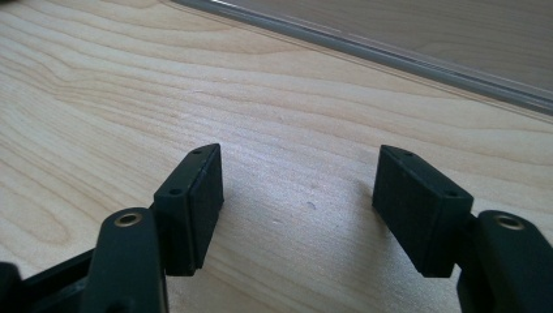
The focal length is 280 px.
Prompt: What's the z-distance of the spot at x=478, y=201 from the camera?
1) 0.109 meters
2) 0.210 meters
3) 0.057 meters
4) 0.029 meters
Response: 1

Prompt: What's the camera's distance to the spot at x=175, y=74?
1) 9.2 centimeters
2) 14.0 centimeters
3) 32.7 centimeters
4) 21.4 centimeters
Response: 2

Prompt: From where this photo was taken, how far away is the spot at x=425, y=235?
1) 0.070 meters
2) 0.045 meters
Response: 1

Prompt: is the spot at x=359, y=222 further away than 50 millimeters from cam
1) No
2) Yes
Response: 2

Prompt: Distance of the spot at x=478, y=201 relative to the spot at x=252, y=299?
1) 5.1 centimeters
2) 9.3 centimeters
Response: 2

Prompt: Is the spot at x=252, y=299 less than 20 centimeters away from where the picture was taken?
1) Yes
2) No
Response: 1

